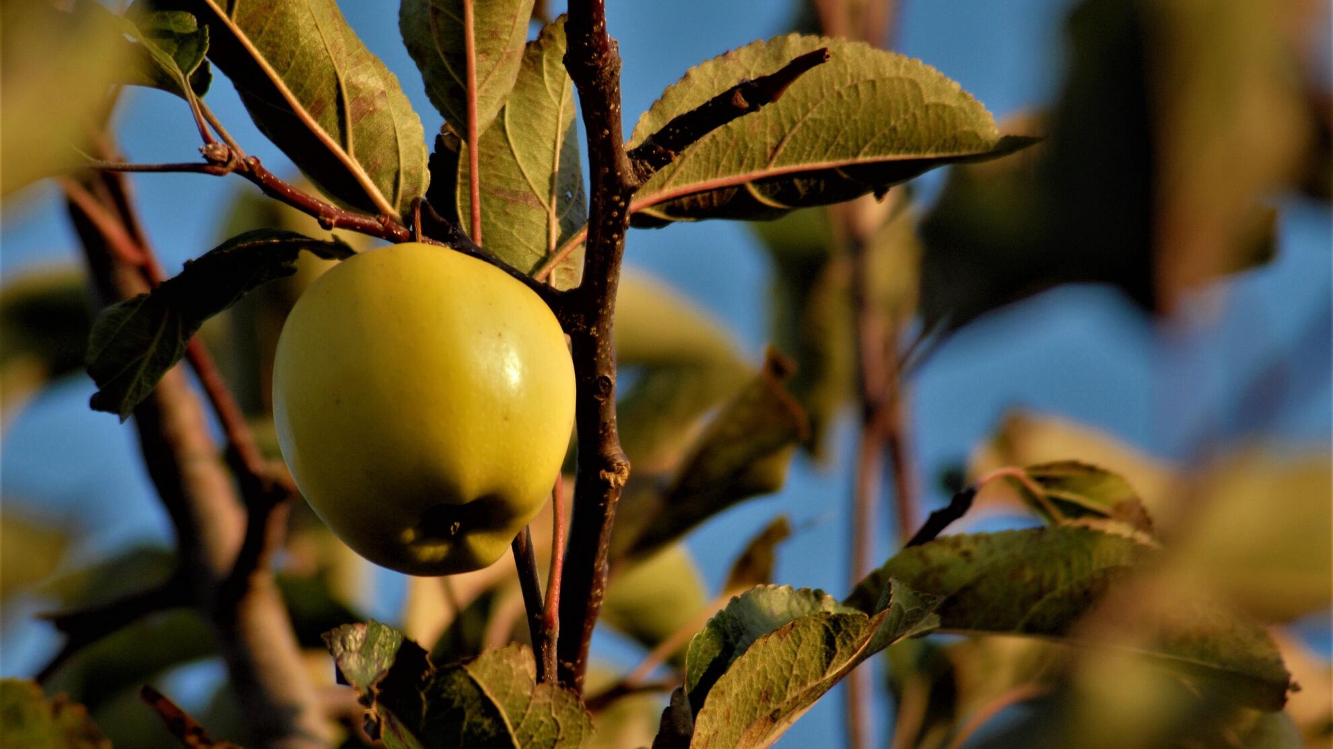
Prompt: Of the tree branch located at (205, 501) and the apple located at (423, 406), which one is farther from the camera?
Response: The tree branch

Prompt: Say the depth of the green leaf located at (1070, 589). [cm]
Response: 44.3 centimetres

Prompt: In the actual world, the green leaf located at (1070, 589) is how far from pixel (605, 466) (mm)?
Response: 134 millimetres

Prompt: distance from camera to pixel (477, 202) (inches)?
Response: 16.2 inches

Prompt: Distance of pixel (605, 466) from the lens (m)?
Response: 0.373 metres

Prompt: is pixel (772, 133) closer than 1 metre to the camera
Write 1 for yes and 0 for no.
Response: 1

